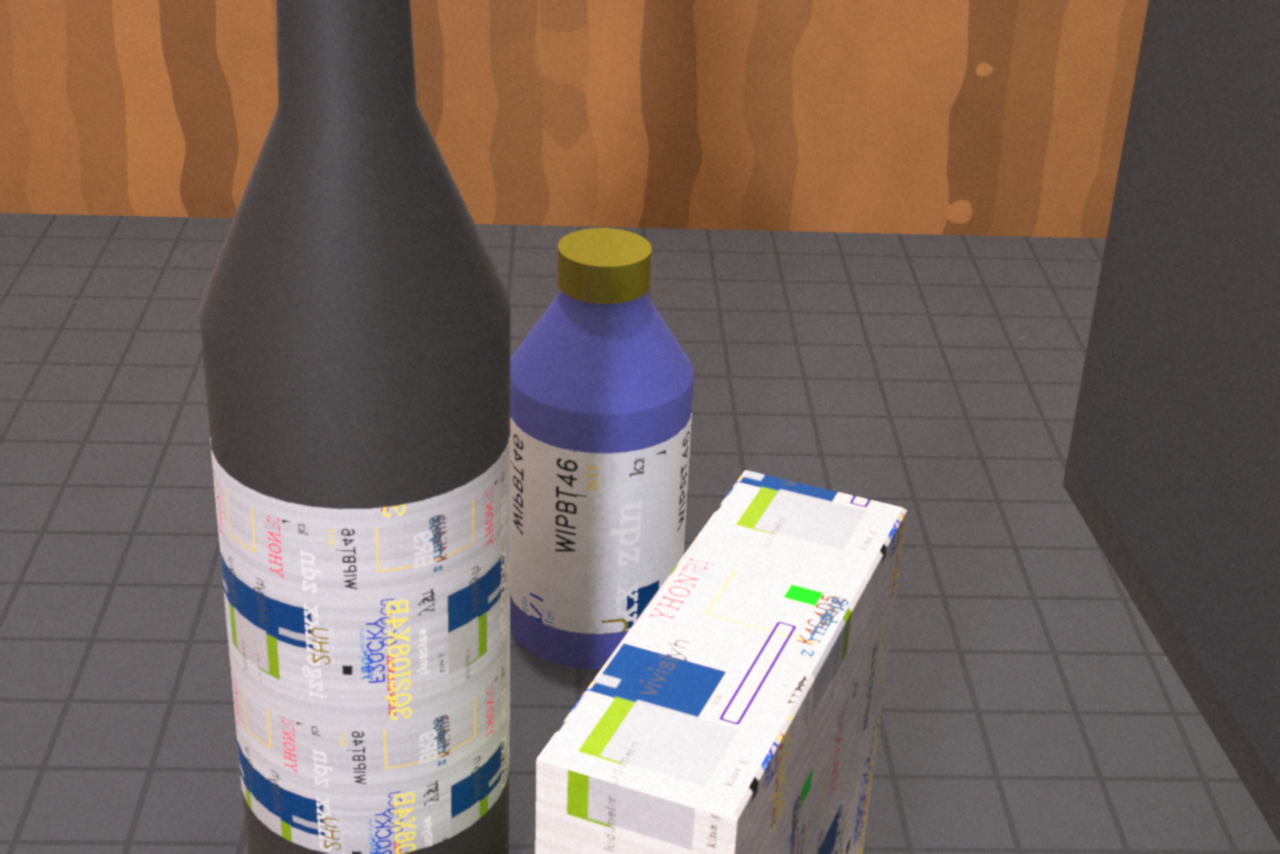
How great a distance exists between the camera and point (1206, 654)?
1.371ft

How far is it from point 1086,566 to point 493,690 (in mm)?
295

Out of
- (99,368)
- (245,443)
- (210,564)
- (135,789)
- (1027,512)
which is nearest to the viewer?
(245,443)

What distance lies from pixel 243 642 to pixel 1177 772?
0.308 m

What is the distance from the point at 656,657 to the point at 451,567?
0.469ft

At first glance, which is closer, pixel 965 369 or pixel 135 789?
pixel 135 789

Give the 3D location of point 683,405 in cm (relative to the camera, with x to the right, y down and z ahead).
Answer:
(1.4, -0.7, 60.2)

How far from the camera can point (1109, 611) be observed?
2.219ft

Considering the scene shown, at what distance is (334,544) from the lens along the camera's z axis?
0.444 meters

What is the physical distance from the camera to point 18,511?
70.7 cm

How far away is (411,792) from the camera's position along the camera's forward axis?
19.16 inches

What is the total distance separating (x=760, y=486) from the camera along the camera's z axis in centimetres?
37.7

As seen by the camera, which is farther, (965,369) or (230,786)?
(965,369)

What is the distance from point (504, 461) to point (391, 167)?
0.086 m

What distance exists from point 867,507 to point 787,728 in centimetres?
7.3

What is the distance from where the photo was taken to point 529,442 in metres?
0.601

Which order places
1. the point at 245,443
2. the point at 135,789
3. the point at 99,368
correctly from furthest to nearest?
1. the point at 99,368
2. the point at 135,789
3. the point at 245,443

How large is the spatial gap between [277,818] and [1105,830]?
25.5 centimetres

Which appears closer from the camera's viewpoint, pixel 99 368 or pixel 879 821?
pixel 879 821

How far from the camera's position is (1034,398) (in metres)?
0.817

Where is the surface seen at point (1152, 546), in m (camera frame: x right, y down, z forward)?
(0.124, 0.029, 0.447)

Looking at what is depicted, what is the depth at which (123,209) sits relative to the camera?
0.950m

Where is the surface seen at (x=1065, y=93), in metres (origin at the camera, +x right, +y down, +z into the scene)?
(0.215, -0.169, 0.934)
